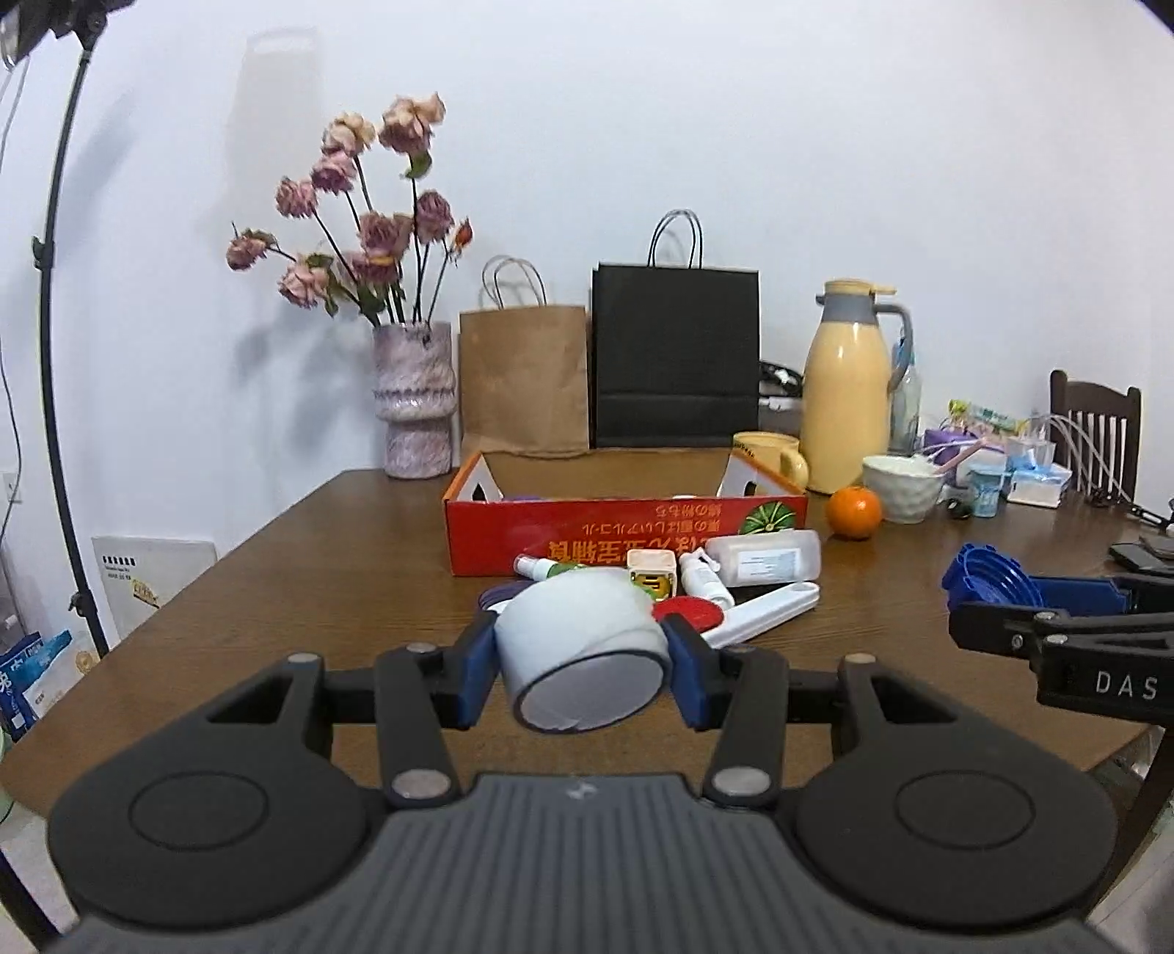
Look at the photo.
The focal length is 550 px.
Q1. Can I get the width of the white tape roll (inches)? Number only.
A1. 1.6

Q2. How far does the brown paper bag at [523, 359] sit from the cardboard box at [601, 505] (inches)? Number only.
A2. 17.6

